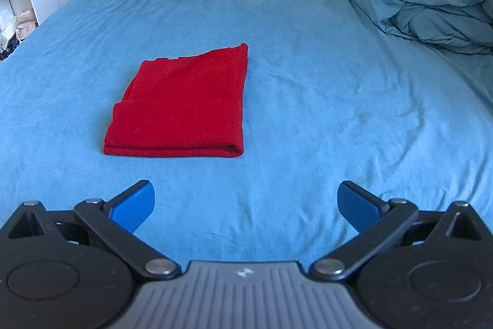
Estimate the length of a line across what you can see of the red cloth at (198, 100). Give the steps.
Actual span ≈ 21.7 cm
Endpoints: (120, 100), (243, 100)
Span in the image = 243 - 120 = 123 px
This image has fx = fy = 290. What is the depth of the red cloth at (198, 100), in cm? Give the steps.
Depth = focal length × actual span / span in the image = 290 × 21.7 / 123 = 51.2 cm
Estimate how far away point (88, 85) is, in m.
0.560
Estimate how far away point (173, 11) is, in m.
0.824
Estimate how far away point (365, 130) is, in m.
0.432
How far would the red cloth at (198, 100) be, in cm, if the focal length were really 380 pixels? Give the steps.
Depth = focal length × actual span / span in the image = 380 × 21.7 / 123 = 67.0 cm
